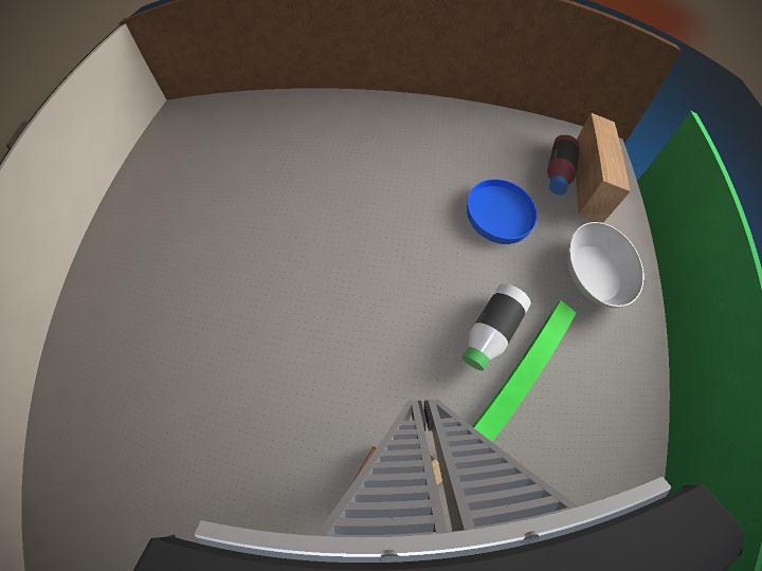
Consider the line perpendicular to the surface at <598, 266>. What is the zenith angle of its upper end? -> Roughly 0 degrees
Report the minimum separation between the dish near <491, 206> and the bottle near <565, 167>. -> Roughly 1.8 in
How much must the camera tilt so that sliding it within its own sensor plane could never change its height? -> Roughly 23 degrees
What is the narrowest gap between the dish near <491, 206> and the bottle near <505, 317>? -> Roughly 3.0 in
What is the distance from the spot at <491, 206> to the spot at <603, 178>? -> Roughly 7.0 in
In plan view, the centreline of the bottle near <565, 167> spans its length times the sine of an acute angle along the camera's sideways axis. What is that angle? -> Roughly 30 degrees
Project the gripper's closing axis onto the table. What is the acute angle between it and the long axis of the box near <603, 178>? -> Roughly 73 degrees
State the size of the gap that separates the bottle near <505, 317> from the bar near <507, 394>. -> Roughly 1.1 in
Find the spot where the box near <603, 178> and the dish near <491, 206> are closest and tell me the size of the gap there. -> Roughly 3.4 in
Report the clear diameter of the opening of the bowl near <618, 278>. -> Roughly 5.0 in
